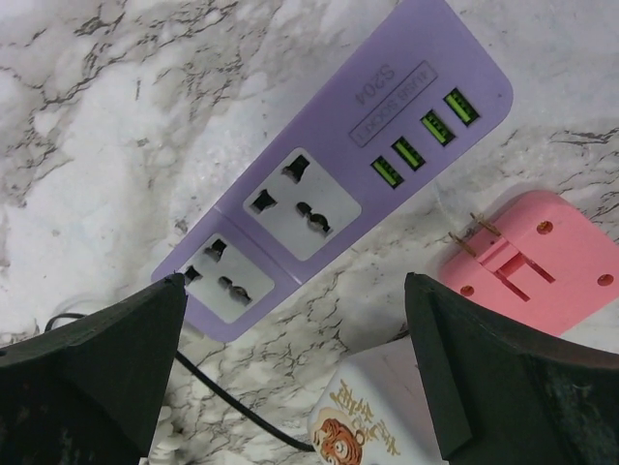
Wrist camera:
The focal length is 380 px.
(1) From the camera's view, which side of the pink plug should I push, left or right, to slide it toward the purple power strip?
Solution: right
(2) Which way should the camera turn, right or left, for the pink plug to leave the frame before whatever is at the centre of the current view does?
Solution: left
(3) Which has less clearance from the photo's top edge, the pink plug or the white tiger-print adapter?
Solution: the pink plug
